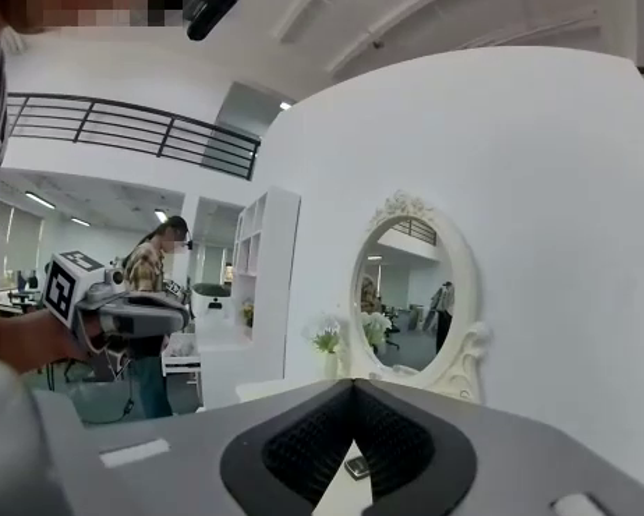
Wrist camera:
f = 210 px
Is pixel 279,186 at less than 100 cm from the camera? Reply YES or NO.
NO

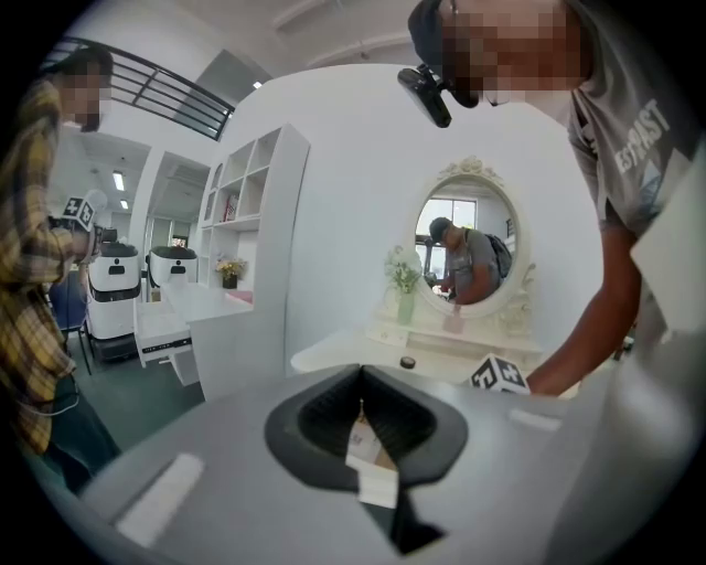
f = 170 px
Is pixel 213,327 at less than 40 cm from the camera? Reply YES or NO.
NO

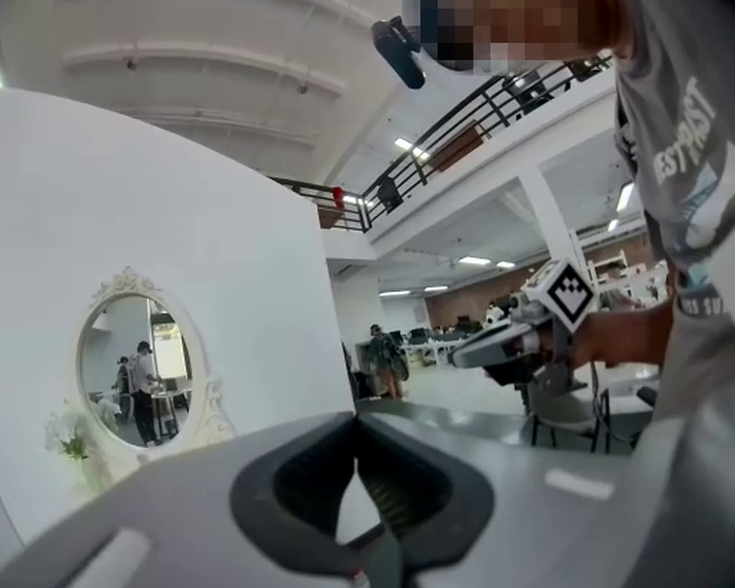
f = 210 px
Is pixel 258,361 at less than 40 cm from the camera? Reply YES or NO.
NO

